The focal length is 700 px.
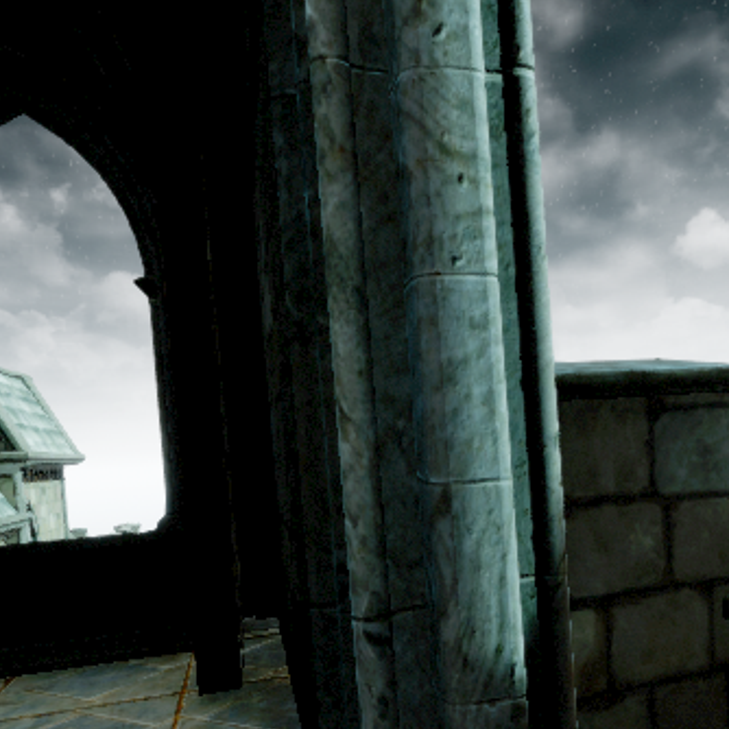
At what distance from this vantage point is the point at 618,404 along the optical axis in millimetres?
2353

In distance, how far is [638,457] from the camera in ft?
7.67

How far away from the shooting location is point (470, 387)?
3.86 ft

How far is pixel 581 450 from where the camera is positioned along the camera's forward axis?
2.30 metres

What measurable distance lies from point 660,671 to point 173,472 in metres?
4.21

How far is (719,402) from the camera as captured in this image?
243 cm

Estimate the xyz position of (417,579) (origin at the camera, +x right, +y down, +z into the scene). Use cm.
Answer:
(10, 39, 122)

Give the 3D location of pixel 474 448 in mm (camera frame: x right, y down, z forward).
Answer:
(191, 147, 1162)

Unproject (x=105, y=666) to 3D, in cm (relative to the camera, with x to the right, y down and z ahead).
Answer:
(-186, 223, 510)

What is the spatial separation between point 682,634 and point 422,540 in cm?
161

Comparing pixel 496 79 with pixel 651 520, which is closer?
pixel 496 79

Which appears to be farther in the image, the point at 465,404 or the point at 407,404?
the point at 407,404

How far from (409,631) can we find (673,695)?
5.29 ft

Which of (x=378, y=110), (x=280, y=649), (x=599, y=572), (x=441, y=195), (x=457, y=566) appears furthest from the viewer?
(x=280, y=649)

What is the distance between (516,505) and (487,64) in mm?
822

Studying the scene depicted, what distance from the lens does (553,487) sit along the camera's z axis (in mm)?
1264

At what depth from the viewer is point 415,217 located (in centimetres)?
121

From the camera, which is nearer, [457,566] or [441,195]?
[457,566]

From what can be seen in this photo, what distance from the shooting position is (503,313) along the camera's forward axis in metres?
1.32

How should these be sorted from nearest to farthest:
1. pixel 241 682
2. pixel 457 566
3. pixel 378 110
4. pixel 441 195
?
pixel 457 566
pixel 441 195
pixel 378 110
pixel 241 682

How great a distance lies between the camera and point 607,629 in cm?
223

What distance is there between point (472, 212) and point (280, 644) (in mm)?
4734

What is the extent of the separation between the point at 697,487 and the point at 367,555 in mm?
1679
